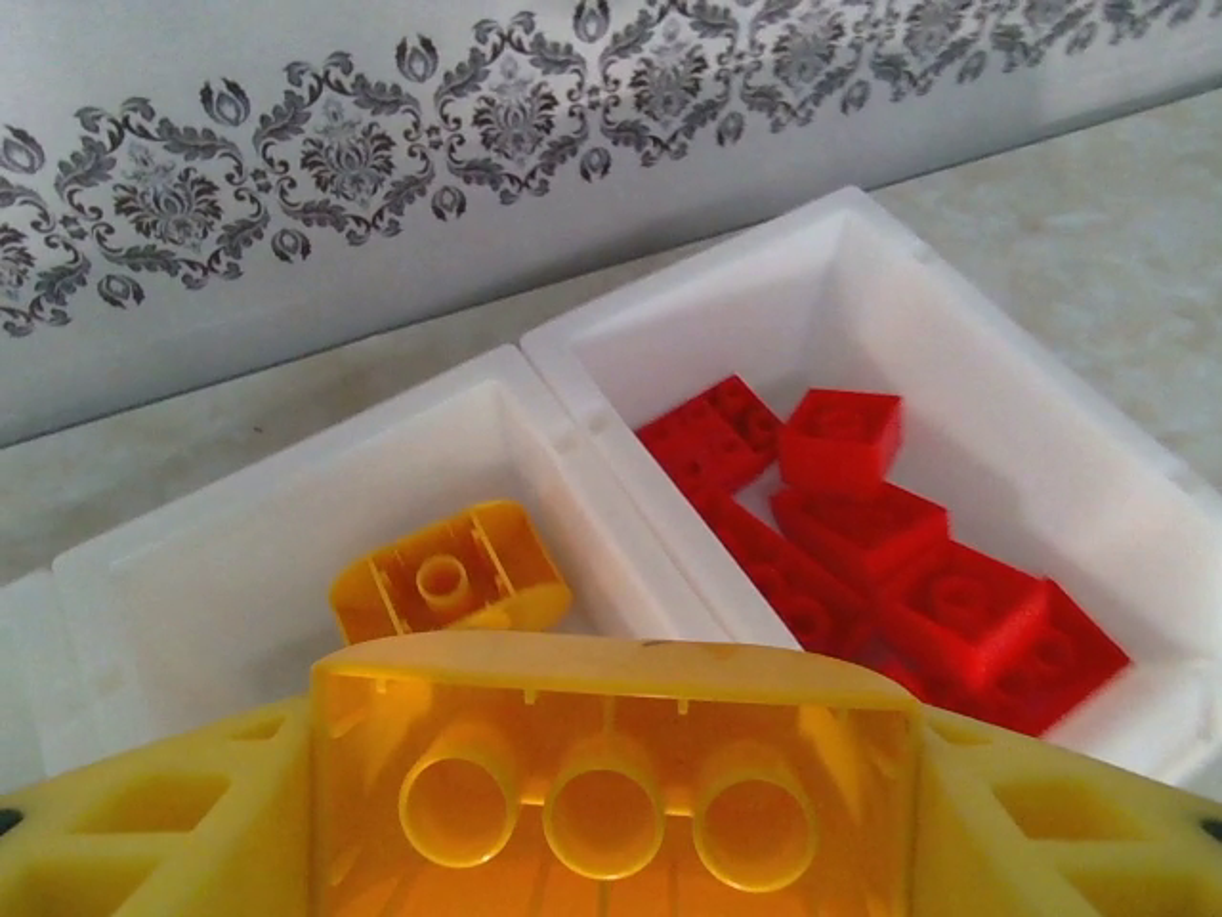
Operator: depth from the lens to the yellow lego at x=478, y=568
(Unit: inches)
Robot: approx. 8.2 in
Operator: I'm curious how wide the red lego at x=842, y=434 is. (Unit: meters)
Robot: approx. 0.038 m
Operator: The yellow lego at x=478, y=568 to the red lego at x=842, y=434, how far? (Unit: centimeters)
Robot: approx. 12.0 cm
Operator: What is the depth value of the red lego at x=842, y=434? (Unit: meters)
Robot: approx. 0.236 m
